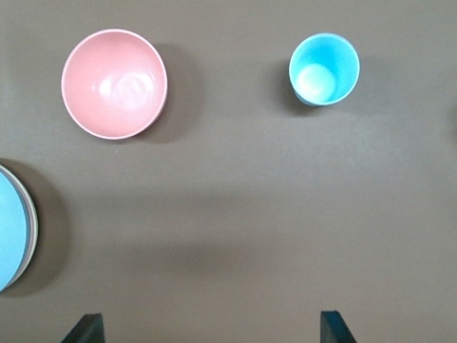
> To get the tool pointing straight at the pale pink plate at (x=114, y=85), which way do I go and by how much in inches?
6.0 left; 5.9 up
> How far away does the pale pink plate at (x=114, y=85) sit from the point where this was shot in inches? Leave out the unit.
19.4
